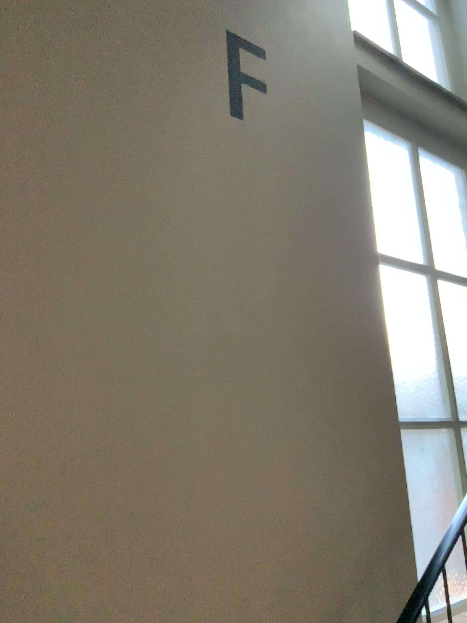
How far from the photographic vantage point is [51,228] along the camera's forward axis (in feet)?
4.80

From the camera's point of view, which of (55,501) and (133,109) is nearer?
(55,501)

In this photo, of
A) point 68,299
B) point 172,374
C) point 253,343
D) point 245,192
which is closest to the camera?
point 68,299

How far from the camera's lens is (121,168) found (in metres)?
1.66

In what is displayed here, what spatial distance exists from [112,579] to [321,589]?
0.76 m

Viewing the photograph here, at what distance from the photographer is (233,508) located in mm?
1615

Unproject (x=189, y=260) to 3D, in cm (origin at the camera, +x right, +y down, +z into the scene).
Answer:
(-14, -15, 174)

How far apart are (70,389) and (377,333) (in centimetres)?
137

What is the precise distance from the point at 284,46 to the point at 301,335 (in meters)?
1.33

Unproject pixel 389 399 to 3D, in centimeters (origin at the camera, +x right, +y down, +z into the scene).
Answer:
(66, 40, 221)

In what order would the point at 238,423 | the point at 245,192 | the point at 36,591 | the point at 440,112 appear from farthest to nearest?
the point at 440,112
the point at 245,192
the point at 238,423
the point at 36,591

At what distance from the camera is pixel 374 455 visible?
207 centimetres

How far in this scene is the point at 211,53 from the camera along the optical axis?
2.05 metres

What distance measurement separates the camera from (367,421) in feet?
6.86

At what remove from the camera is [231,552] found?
1.57 m

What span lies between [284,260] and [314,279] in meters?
0.16

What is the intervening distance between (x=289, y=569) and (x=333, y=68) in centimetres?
220

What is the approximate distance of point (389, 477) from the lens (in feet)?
6.88

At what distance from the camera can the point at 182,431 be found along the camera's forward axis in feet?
5.16

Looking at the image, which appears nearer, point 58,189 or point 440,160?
point 58,189

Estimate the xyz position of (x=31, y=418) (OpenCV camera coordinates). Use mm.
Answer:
(-505, 286, 1316)

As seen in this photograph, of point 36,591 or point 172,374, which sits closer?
point 36,591

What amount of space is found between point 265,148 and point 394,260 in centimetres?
121
